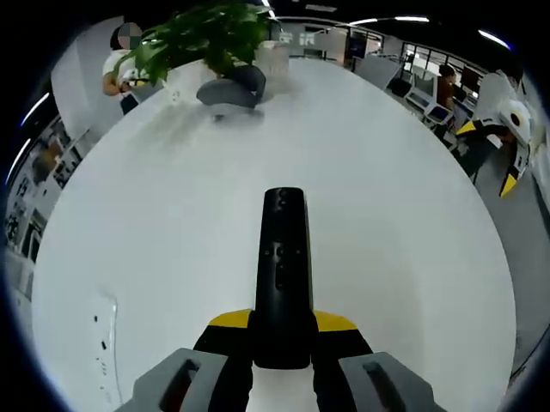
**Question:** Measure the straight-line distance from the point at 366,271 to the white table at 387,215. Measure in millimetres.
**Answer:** approximately 72 millimetres

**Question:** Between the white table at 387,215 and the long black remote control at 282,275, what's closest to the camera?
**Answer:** the long black remote control

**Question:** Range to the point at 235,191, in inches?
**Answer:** approximately 7.5 inches

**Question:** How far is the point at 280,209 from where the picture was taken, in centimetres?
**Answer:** approximately 14.8 centimetres

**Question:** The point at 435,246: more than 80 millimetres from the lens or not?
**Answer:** yes

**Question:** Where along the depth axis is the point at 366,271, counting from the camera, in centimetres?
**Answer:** approximately 14.3 centimetres

